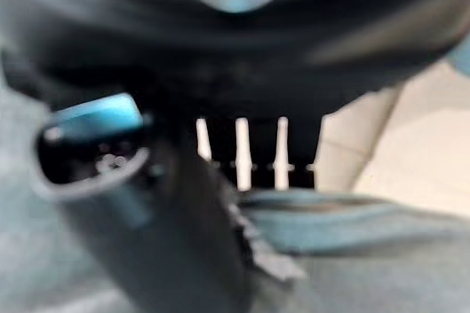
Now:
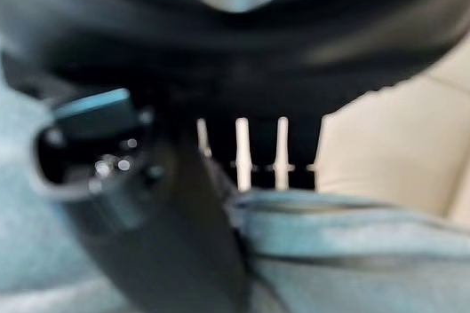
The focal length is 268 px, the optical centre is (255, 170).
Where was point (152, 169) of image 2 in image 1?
on the gripper
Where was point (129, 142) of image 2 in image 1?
moved
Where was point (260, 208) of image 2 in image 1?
moved
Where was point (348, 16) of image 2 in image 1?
on the gripper
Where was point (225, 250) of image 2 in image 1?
on the gripper
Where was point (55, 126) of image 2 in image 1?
on the gripper
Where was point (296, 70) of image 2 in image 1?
on the gripper
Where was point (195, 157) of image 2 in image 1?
on the gripper
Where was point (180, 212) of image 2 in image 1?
on the gripper
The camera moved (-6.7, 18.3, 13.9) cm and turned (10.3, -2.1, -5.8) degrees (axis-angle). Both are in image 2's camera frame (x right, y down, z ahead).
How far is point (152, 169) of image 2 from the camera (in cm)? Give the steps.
Same point in image 1: it moves with the camera, so can't triangulate
Estimated depth: about 6.3 cm
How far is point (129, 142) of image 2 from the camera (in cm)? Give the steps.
Same point in image 1: it moved, so can't triangulate
Estimated depth: about 6.4 cm
